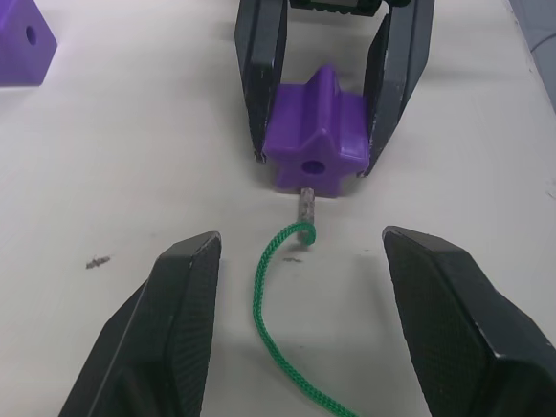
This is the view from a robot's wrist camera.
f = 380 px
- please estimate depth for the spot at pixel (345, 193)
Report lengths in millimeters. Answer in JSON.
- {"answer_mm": 126}
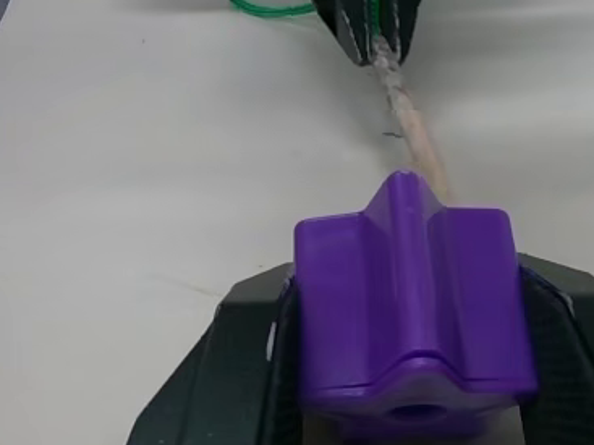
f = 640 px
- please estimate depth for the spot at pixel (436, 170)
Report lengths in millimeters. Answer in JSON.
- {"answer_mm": 123}
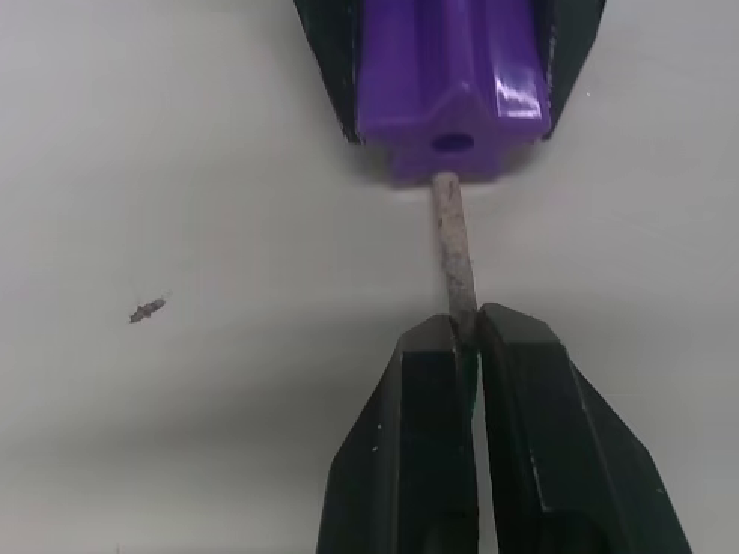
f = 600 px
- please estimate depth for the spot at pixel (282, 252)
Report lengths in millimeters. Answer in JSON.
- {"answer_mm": 115}
